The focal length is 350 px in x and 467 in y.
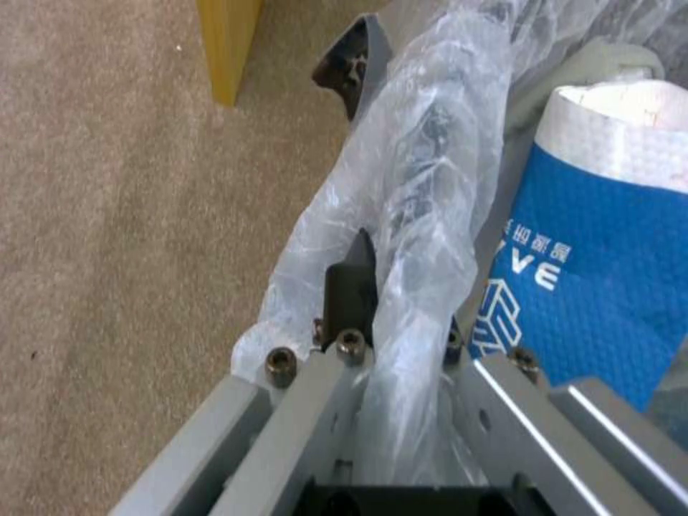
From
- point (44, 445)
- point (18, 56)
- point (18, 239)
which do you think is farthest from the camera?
point (18, 56)

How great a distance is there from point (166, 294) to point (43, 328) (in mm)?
110

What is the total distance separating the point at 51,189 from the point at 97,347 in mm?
143

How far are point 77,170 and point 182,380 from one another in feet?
0.69

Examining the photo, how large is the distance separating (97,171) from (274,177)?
0.19 metres

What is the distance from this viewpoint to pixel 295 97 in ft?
1.48

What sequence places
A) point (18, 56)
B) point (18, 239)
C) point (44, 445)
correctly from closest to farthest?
point (44, 445), point (18, 239), point (18, 56)

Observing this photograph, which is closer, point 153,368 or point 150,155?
point 153,368

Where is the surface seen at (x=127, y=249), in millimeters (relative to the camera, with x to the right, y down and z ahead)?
(-225, -9, 363)

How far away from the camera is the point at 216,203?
15.54 inches

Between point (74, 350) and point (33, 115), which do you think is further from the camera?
point (33, 115)

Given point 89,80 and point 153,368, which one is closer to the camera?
point 153,368

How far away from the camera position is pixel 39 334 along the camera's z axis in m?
0.33

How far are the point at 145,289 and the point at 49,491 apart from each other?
5.86 inches

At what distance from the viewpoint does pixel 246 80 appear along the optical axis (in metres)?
0.44

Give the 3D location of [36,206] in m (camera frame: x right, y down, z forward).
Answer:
(-0.317, -0.042, 0.358)

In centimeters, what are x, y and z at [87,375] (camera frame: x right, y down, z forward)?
(-24.0, 8.2, 32.6)

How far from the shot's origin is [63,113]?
38.9cm

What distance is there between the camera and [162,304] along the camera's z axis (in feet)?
1.17

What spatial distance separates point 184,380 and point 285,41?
34.5cm

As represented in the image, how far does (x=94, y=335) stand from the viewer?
0.34m

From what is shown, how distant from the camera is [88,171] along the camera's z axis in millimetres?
377

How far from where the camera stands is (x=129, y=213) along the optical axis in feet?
1.22
